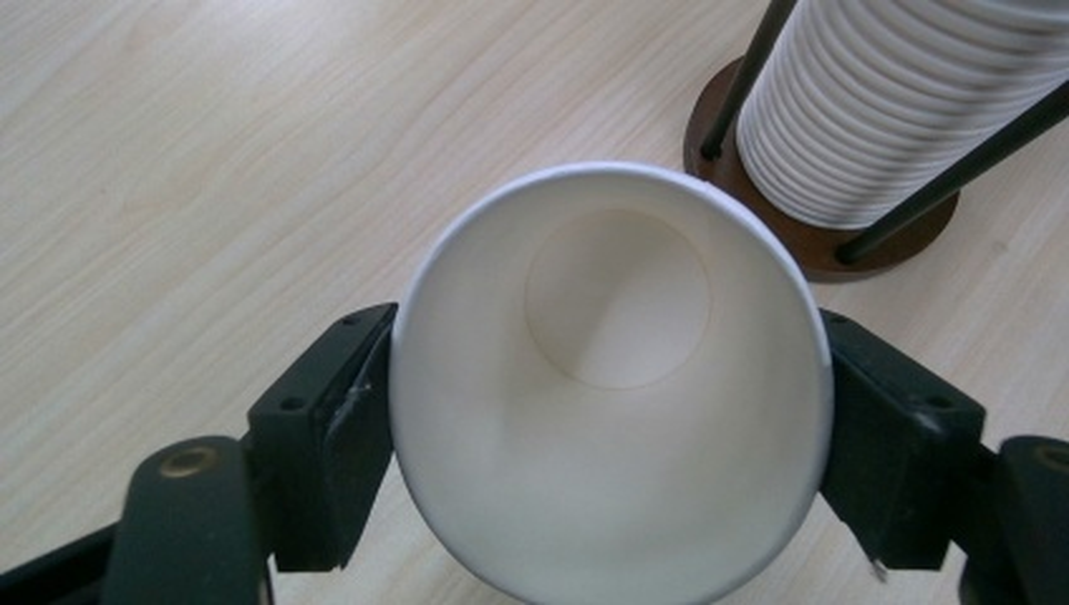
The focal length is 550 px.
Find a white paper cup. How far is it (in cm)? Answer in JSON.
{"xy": [611, 366], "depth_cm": 12.5}
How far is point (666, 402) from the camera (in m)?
0.115
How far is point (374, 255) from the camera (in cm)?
21.3
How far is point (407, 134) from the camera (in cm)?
22.9
